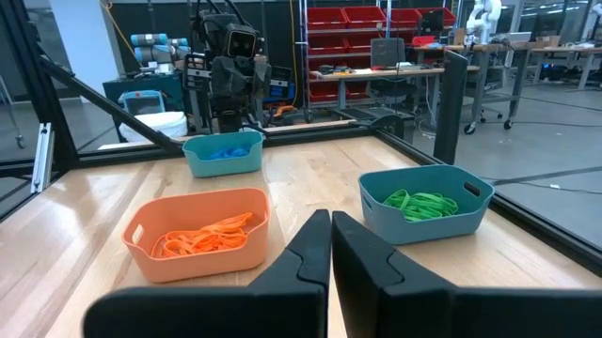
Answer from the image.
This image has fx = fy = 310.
Question: Suppose you drive the end effector forward by 10 centimetres. Would you still come up short of the dark teal basket located at column 435, row 227? (yes/no)
Answer: Yes.

Question: Say whether the dark teal basket located at column 435, row 227 is left of the gripper. (yes/no)
Answer: No.

